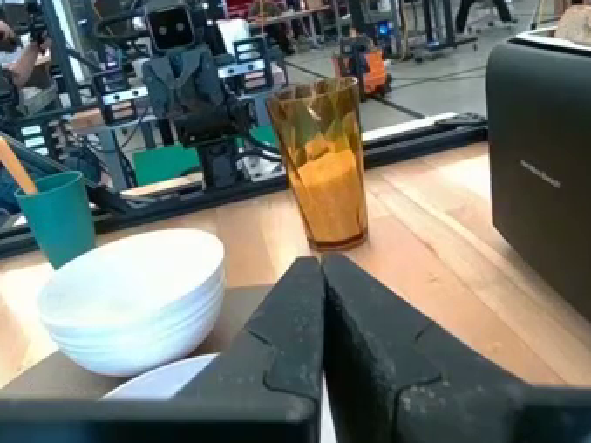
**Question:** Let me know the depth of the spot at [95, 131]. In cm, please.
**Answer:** 211.5 cm

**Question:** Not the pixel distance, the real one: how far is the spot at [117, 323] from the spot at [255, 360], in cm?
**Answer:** 32.4 cm

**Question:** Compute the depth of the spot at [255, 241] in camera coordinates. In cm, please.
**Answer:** 62.9 cm

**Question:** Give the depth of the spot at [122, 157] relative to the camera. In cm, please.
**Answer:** 206.0 cm

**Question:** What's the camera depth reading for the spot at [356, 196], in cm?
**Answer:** 55.6 cm

